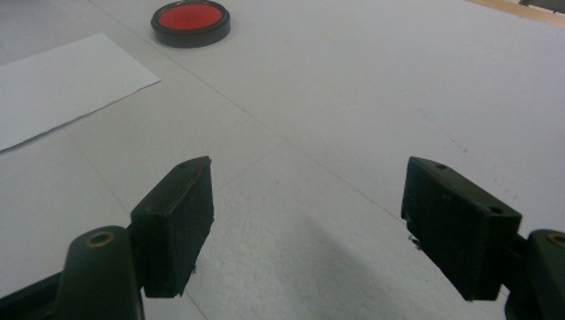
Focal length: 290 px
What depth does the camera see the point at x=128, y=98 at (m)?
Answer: approx. 0.201 metres
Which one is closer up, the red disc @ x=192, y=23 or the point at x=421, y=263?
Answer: the point at x=421, y=263
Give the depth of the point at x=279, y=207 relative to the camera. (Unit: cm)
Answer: approx. 14.6 centimetres
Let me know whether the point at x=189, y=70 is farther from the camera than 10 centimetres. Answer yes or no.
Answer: yes
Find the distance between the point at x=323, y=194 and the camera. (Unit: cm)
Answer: approx. 15.1 centimetres
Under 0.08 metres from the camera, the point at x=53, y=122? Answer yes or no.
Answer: no
